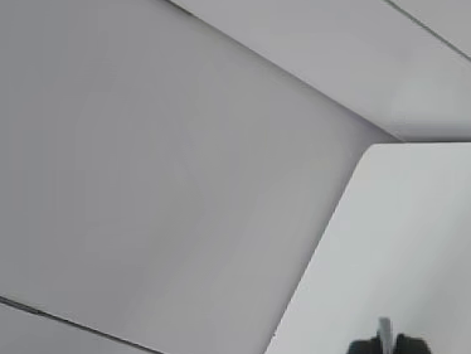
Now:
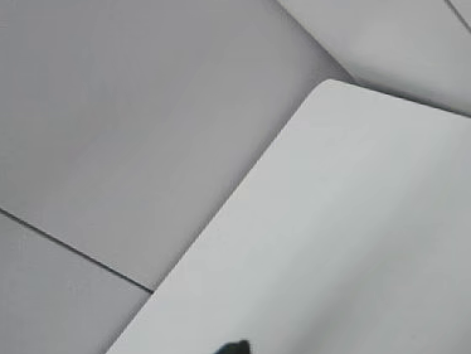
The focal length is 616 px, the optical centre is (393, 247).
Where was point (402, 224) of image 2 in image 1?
[454, 262]
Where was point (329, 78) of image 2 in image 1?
[374, 144]
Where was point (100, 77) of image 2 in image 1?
[168, 192]
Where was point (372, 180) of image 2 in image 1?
[422, 227]
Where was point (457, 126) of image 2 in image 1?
out of view
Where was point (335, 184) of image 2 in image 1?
[391, 240]
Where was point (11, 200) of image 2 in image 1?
[110, 320]
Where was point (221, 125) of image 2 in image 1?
[283, 211]
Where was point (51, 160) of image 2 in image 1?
[138, 276]
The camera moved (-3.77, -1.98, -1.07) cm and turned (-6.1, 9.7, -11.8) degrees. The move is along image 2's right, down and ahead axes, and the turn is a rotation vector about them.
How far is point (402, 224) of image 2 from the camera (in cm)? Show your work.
In image 1: (454, 262)
Lens distortion: small
Without the rotation = (454, 262) rotated by (6.1, -9.7, 11.8) degrees = (353, 198)
Disparity in x = 353 - 402 = -49 px
Pixels from centre = 353 - 393 = -40 px
Depth = (focal length × move right - pixels from centre × move ahead) / disparity = (616 × (-3.77) - (-40) × (-1.07)) / (-49) = (-2322.32 - 42.8) / (-49) = -2365.12 / (-49) = 48.3 cm
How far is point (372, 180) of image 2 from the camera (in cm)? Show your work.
In image 1: (422, 227)
Lens distortion: small
Without the rotation = (422, 227) rotated by (6.1, -9.7, 11.8) degrees = (328, 157)
Disparity in x = 328 - 372 = -44 px
Pixels from centre = 328 - 393 = -65 px
Depth = (focal length × move right - pixels from centre × move ahead) / disparity = (616 × (-3.77) - (-65) × (-1.07)) / (-44) = (-2322.32 - 69.55) / (-44) = -2391.87 / (-44) = 54.4 cm
